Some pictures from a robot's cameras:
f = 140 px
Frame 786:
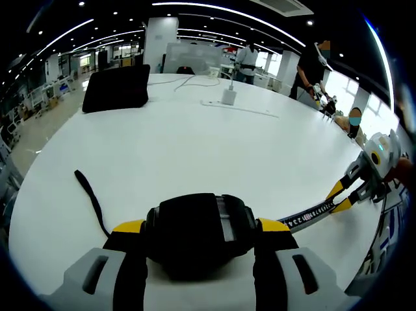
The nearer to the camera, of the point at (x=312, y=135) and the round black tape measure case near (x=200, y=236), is the round black tape measure case near (x=200, y=236).
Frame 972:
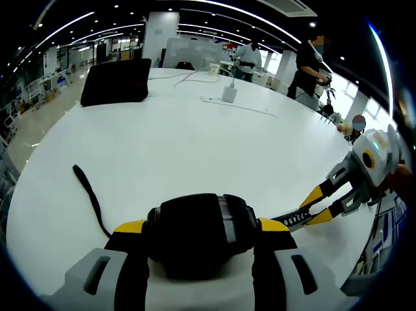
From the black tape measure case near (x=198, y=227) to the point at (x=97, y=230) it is 0.14 m.
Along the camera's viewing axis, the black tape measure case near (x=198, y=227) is 0.07 m out.
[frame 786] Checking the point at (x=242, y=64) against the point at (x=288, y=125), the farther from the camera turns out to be the point at (x=242, y=64).
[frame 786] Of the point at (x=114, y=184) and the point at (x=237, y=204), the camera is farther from the point at (x=114, y=184).
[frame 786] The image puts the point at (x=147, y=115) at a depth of 0.32 m.
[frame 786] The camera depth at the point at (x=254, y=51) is 2.22 m.
